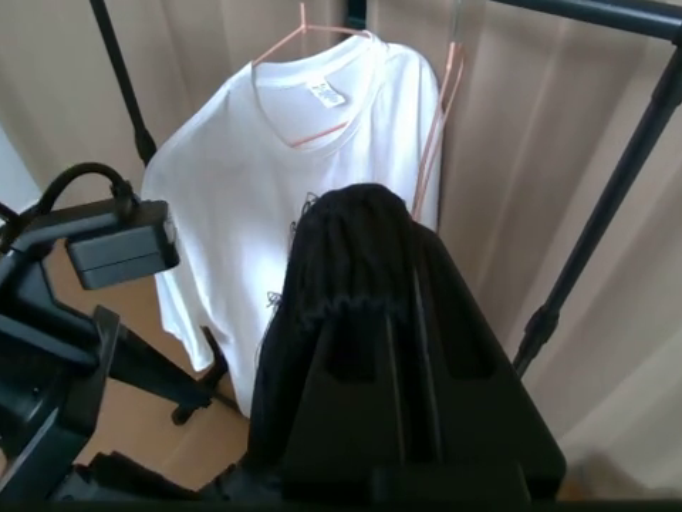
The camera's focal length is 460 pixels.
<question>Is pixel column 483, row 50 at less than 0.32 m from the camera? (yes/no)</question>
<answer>No</answer>
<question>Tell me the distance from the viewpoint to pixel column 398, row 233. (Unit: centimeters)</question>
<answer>Approximately 11.0 cm</answer>
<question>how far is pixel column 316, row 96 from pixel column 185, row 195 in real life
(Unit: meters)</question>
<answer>Approximately 0.192 m</answer>
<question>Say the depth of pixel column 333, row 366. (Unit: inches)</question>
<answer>Approximately 3.6 in</answer>
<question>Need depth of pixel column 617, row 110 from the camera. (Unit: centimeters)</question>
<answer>Approximately 54.1 cm</answer>
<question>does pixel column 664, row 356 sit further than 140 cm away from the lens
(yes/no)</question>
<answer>No</answer>
